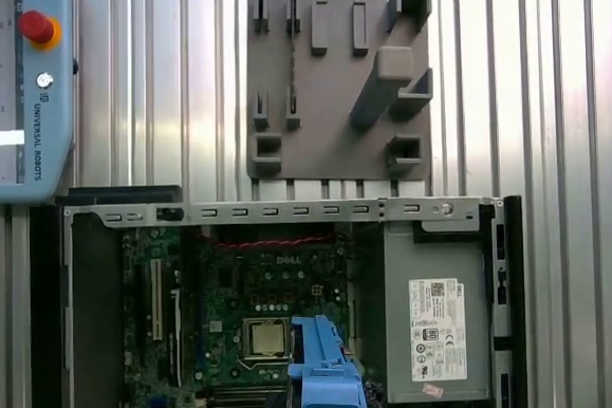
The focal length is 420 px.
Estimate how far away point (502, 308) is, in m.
0.312
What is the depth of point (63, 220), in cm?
30.2
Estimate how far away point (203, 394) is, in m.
0.440
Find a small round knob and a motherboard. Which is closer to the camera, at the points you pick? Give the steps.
Small round knob: pixel (36, 26), depth: about 40.9 cm
Motherboard: pixel (211, 301), depth: about 45.5 cm
Compare the depths: 40.9 < 45.5
Answer: small round knob
